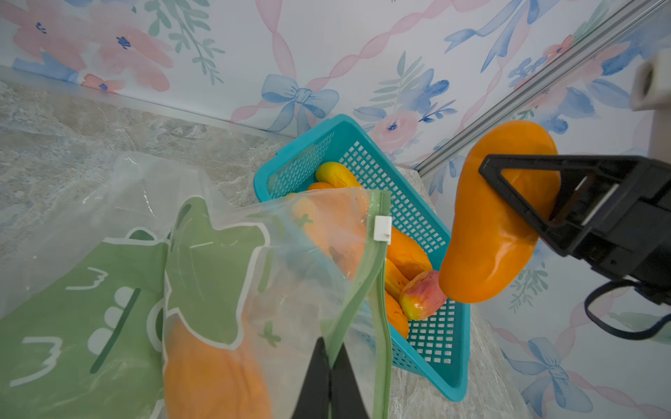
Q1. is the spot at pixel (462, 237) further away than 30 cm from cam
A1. no

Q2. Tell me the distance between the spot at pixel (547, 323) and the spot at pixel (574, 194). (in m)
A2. 0.590 m

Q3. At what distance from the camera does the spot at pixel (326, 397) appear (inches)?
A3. 2.5 in

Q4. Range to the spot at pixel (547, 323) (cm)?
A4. 55.7 cm

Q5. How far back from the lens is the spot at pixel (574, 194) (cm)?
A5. 15.9 cm

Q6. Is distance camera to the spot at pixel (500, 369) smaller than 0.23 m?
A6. no

